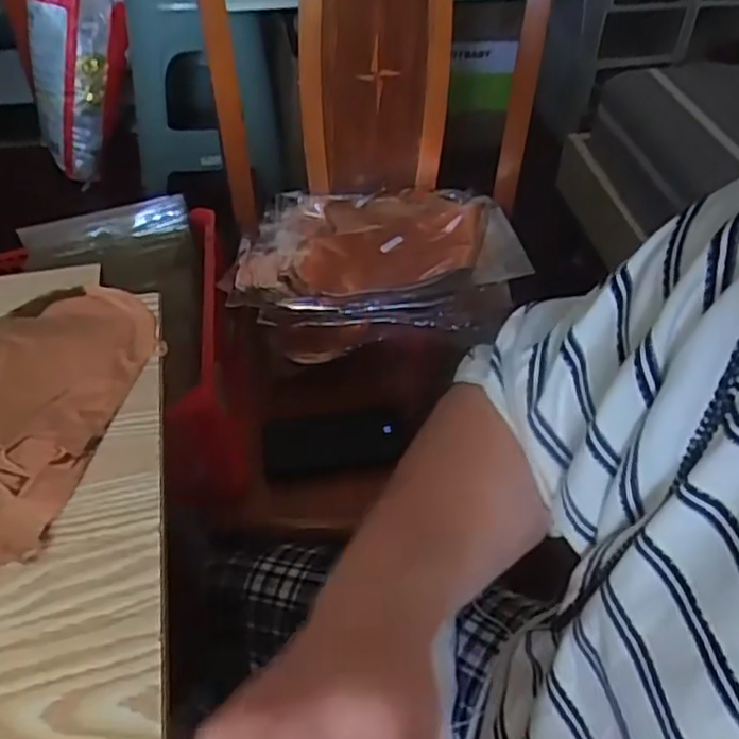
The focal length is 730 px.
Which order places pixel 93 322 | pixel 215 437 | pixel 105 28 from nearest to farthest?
pixel 93 322, pixel 215 437, pixel 105 28

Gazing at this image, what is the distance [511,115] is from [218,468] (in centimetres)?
62.3

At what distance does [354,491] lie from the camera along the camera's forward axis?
80.8cm

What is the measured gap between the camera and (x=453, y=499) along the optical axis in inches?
15.57

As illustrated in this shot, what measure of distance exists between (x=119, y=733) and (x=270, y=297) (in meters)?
0.59

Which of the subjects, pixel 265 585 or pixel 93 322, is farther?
pixel 265 585

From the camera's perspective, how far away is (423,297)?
86.2cm

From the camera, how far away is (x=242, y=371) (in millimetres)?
870

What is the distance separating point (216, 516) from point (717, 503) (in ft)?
1.86

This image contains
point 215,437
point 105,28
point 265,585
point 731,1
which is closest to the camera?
point 265,585

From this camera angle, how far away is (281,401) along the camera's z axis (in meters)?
0.89

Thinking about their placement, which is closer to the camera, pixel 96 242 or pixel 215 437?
pixel 215 437

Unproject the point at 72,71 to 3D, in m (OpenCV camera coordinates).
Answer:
(-0.857, -0.860, 2.042)

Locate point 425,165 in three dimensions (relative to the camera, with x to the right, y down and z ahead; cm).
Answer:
(8.0, -29.4, 103.7)

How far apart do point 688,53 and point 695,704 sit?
256.2 centimetres

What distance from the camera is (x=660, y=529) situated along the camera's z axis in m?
0.28

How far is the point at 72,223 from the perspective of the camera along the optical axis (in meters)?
0.92

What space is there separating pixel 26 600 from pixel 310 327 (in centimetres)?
53.7

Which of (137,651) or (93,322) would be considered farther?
(93,322)

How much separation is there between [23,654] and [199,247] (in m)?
0.66

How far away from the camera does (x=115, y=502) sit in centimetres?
39.4

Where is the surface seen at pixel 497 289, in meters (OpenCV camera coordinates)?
(0.151, -0.096, 0.866)

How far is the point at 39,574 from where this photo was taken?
0.37 meters
